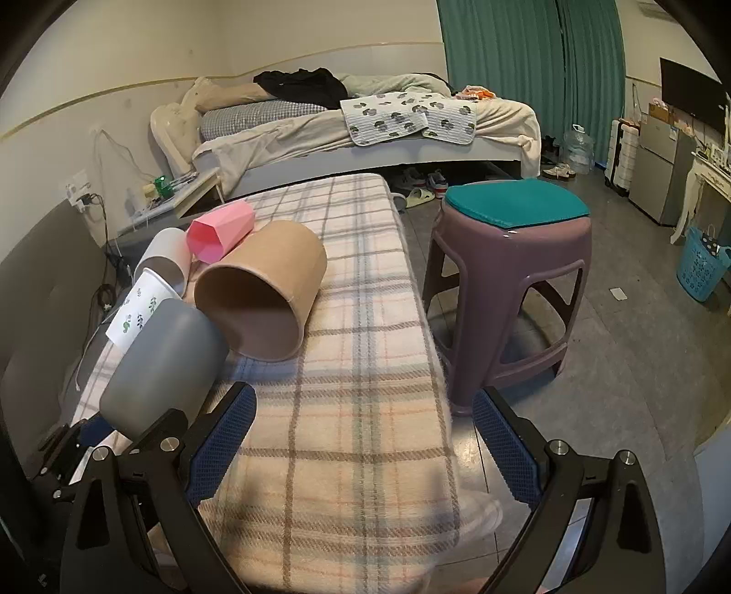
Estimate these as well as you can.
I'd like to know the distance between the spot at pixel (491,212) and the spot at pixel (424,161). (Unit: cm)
Just about 107.8 cm.
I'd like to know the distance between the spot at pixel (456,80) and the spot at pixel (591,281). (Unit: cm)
Just about 246.9 cm.
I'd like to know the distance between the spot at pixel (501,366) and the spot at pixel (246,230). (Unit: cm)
Just about 55.2 cm.
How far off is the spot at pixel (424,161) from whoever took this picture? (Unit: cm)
Its depth is about 130.8 cm.
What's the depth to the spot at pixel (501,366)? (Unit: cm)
That's 54.8 cm.
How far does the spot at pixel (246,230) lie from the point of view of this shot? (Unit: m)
It's about 0.367 m away.
